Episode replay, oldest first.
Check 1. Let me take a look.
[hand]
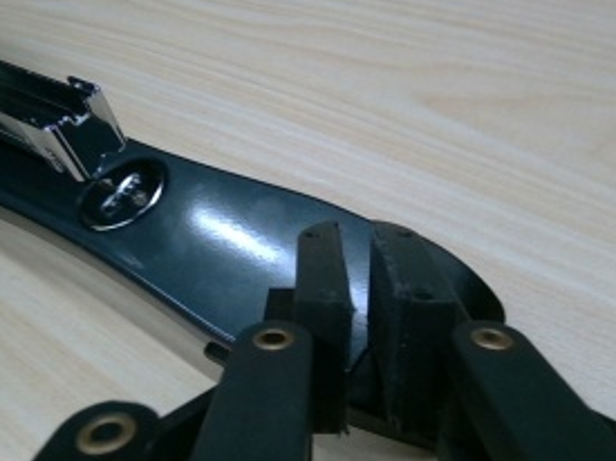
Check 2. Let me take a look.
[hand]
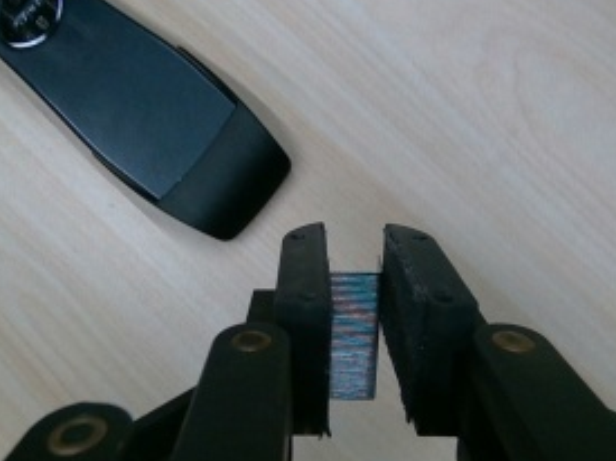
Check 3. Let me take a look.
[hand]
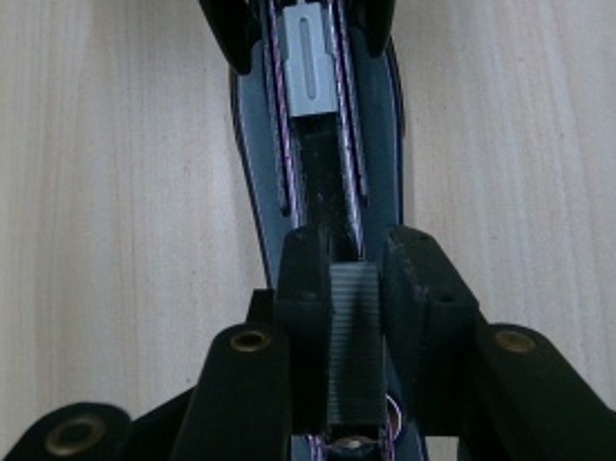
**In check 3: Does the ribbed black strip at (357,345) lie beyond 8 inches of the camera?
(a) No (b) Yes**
a

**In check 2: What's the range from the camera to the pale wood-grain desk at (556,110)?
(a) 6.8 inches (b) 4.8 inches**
a

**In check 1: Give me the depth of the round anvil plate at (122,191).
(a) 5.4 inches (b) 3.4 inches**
a

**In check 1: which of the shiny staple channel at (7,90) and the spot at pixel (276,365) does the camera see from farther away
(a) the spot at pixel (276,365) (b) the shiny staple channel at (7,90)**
b

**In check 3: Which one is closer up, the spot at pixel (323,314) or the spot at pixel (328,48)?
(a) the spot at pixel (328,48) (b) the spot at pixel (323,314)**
b

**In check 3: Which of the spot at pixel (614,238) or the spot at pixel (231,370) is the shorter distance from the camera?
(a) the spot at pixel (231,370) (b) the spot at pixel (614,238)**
a

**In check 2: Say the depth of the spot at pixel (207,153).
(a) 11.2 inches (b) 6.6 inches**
b

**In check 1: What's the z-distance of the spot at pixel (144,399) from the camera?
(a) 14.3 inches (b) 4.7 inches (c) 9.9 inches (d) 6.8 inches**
b

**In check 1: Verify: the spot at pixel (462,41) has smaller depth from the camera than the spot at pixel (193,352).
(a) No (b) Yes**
a

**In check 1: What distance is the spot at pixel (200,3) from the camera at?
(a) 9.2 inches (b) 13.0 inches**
a

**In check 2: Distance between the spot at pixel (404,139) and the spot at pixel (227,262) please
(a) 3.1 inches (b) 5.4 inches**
a

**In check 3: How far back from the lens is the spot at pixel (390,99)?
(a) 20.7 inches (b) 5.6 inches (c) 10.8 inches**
b

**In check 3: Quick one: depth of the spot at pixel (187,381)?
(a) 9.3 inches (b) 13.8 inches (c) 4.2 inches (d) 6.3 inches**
d

